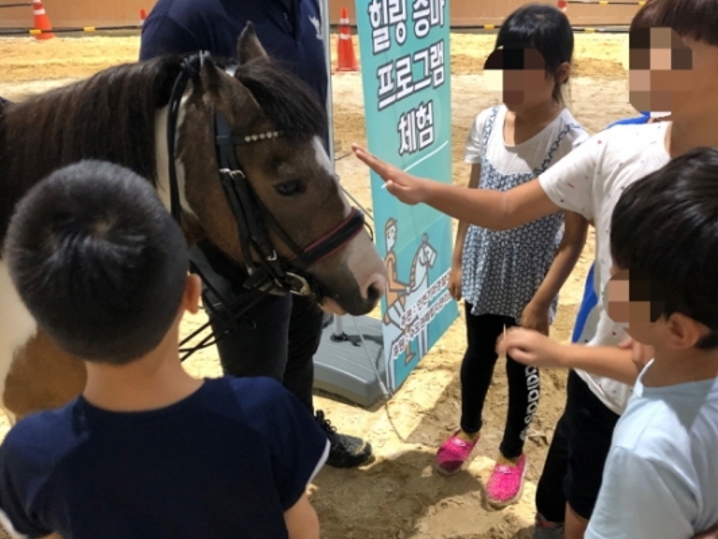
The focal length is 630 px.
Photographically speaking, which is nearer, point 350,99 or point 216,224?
point 216,224

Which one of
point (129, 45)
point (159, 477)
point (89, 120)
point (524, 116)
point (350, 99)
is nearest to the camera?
point (159, 477)

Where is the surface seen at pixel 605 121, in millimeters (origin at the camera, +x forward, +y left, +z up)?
(6652, -2646, 1583)

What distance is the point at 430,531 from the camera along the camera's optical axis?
2.27 m

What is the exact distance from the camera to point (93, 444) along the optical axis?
825 mm

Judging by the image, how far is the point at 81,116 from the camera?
1460 millimetres

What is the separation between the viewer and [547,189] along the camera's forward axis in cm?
147

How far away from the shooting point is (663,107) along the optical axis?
121 centimetres

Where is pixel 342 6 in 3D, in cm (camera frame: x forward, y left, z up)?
(1164, 29, 486)

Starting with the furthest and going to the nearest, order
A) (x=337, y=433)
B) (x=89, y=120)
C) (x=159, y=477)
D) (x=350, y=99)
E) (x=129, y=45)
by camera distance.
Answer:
(x=129, y=45), (x=350, y=99), (x=337, y=433), (x=89, y=120), (x=159, y=477)

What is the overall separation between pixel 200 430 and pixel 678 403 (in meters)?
0.67

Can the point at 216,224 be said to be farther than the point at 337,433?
No

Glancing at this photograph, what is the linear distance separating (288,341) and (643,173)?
1360 millimetres

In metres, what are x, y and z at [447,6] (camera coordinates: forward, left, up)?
(2.87, -0.41, 1.21)

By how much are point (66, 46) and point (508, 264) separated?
410 inches

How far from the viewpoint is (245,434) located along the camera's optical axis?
86 centimetres

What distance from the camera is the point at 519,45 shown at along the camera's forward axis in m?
1.91

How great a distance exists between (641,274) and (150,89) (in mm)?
1122

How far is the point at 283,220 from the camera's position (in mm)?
1526

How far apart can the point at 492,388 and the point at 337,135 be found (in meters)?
4.12

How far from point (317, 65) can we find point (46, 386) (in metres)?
1.21

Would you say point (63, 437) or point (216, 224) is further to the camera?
point (216, 224)

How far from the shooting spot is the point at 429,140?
2731 mm
